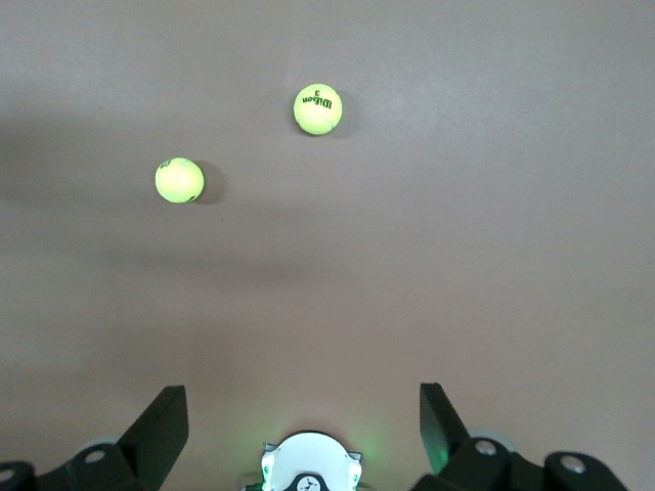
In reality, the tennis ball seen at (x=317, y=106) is 6.5cm wide.
